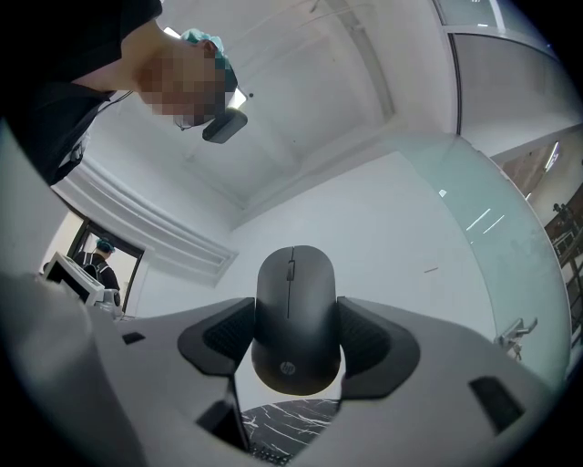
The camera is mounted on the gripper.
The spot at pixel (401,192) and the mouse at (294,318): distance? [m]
1.13 meters.

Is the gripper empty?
No, the gripper is holding something between its jaws.

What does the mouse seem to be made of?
The mouse seems to be made of plastic.

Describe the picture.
A fisheye view shows a gripper holding a dark HP computer mouse in a white-walled room, with a person wearing a head-mounted device leaning in at the upper left and another person visible through a doorway.

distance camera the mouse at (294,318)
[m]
0.08 meters.

